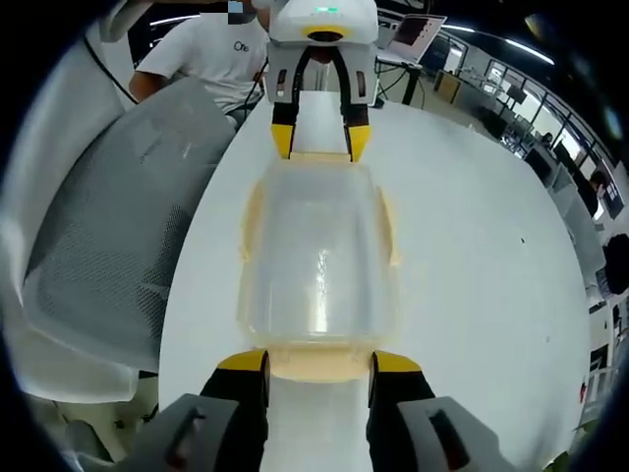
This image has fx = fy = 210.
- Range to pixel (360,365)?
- 10.8 cm
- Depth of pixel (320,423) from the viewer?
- 14.3 cm
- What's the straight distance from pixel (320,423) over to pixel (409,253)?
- 21.1 cm
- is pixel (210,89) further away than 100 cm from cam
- no
